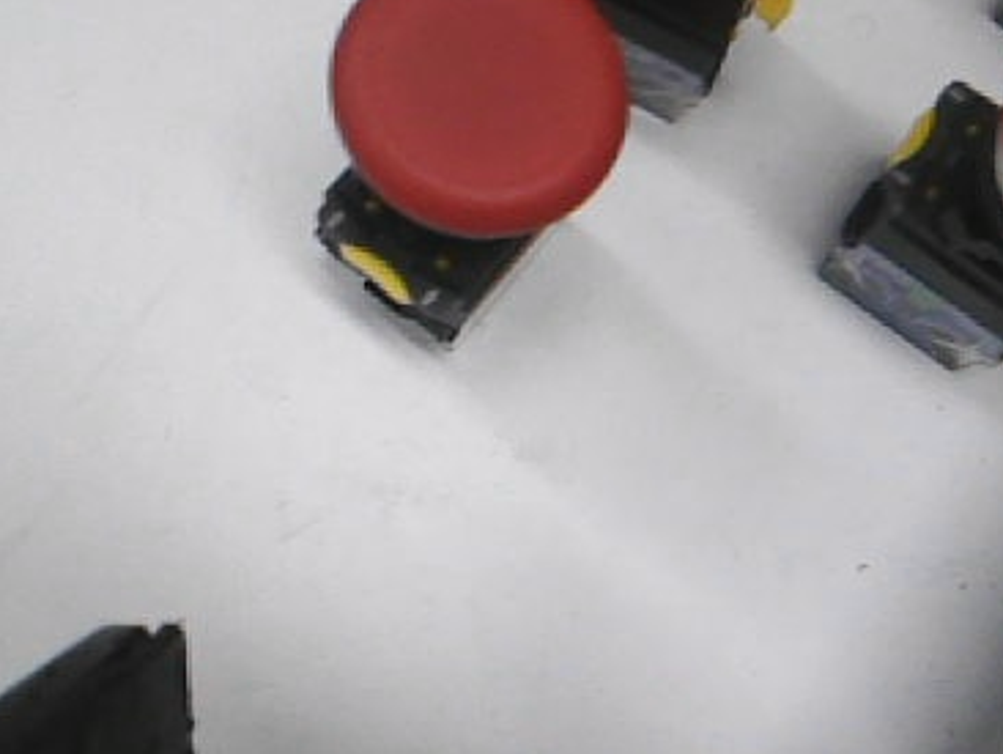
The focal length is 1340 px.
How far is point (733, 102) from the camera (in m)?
0.26
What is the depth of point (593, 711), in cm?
23.4
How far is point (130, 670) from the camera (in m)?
0.10
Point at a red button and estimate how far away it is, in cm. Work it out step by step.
Position in the image: (478, 80)
Edges: (332, 93), (626, 93)
Span in the image = 626 - 332 = 294 px
Actual span: about 3.7 cm
Depth = focal length * actual span / span in the image = 1340 * 3.7 / 294 = 16.9 cm
